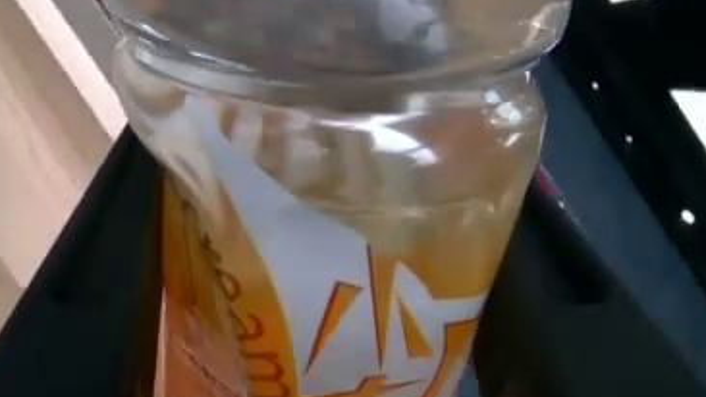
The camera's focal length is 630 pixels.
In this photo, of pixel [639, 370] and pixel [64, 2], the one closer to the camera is pixel [639, 370].
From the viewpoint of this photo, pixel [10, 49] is 44.5cm away.
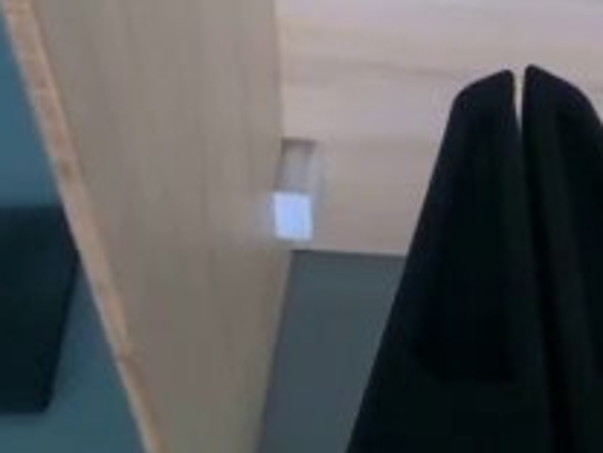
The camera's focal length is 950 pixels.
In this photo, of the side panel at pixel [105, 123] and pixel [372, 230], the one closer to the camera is the side panel at pixel [105, 123].
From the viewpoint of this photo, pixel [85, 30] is 45.2cm away.
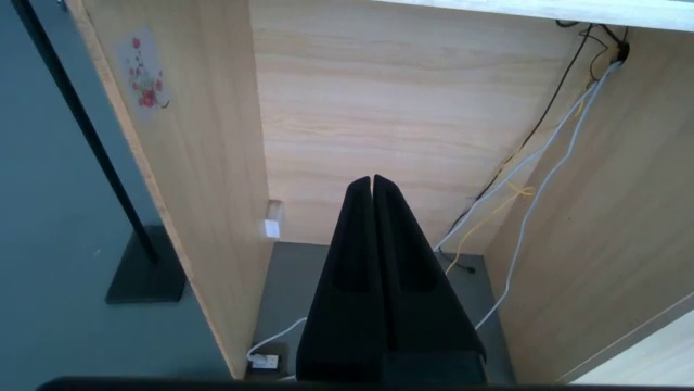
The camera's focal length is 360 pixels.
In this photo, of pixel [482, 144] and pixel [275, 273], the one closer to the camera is pixel [482, 144].
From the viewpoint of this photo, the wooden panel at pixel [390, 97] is 85.1cm away.
